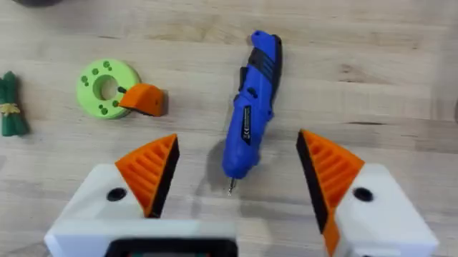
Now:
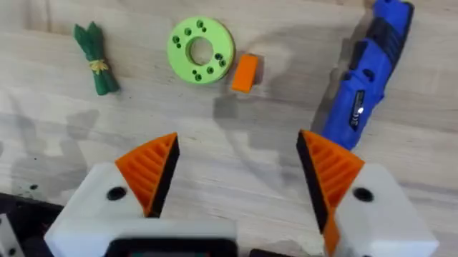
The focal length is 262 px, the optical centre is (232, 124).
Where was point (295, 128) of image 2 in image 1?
[202, 154]
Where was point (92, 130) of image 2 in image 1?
out of view
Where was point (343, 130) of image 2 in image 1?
[237, 145]
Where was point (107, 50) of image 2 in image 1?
[23, 96]
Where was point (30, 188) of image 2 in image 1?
out of view
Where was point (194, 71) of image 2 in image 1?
[100, 106]
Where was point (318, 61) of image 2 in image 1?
[216, 90]
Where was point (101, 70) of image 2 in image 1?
[10, 112]
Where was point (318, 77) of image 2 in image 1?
[218, 104]
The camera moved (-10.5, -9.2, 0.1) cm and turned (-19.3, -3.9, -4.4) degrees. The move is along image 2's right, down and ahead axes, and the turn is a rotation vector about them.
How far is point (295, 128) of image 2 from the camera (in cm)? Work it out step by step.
Same point in image 1: (202, 154)
Lens distortion: small
With the camera's turn undone = (202, 154) rotated by (19.3, 3.9, 4.4) degrees = (221, 63)
Parallax in x = 221 - 295 = -74 px
Pixels from centre = 221 - 232 = -11 px
Depth = (focal length * move right - pixels from centre * move ahead) / parallax = (262 * (-10.5) - (-11) * 0.1) / (-74) = (-2751 - (-1.1)) / (-74) = -2749.9 / (-74) = 37.2 cm
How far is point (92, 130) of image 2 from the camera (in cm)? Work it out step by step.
Same point in image 1: out of view, so can't triangulate
Estimated depth: about 41.4 cm
